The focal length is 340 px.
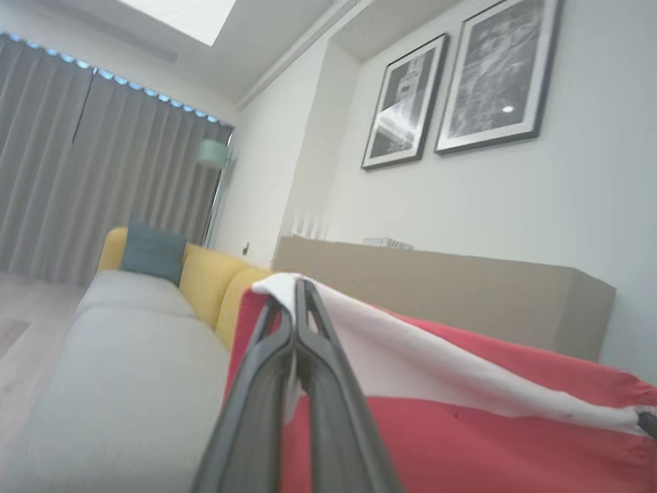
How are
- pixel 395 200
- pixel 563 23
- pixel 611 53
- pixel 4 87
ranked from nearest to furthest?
pixel 611 53
pixel 563 23
pixel 395 200
pixel 4 87

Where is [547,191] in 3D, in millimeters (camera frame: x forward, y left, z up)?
(1118, -683, 172)

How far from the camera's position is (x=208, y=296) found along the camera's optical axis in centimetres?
182.0

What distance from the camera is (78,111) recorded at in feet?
9.817

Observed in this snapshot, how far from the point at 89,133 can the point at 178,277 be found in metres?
1.819

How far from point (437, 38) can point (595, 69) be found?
2.686 feet

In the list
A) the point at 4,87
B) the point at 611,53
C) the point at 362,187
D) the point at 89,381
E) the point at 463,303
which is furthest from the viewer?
the point at 4,87

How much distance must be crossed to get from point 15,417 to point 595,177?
6.484 ft

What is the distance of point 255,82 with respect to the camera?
332.1 centimetres

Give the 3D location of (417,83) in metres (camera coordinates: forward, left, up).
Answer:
(1.721, -0.435, 0.804)

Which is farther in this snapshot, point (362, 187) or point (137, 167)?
point (137, 167)

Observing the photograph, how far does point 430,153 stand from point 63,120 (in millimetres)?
3362

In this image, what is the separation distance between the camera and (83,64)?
3.000 meters

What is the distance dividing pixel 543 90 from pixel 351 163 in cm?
109.0

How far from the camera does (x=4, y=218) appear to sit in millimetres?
2686

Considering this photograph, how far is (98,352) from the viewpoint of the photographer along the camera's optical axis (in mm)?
861

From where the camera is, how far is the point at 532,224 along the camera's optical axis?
112.5 cm

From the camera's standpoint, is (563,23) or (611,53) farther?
(563,23)

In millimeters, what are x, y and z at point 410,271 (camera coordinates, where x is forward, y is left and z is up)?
(1132, -266, -83)

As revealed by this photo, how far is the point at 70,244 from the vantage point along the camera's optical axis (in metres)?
2.994

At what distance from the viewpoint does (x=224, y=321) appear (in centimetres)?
153.9

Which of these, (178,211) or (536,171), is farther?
(178,211)

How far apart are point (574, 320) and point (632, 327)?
0.691ft
